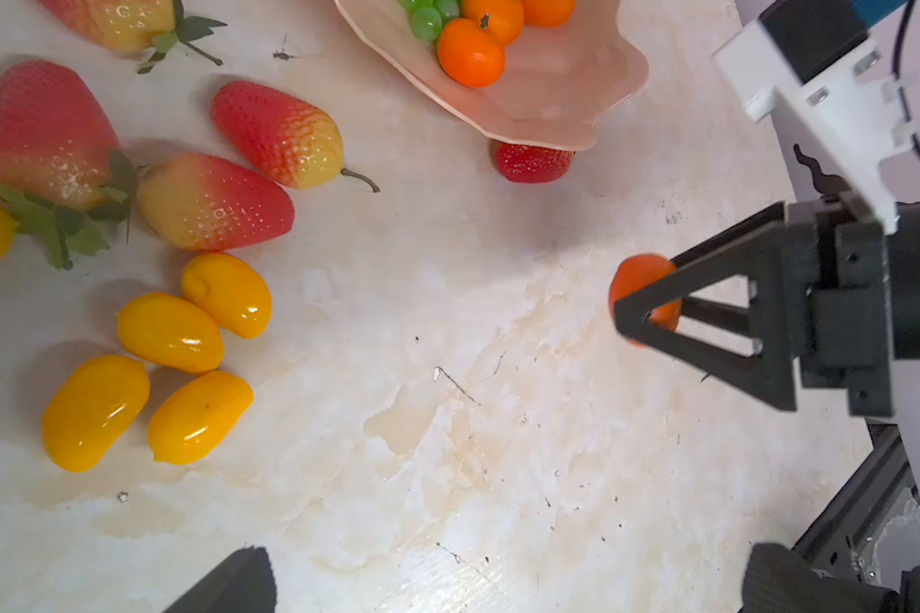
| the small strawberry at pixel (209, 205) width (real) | 36 mm. |
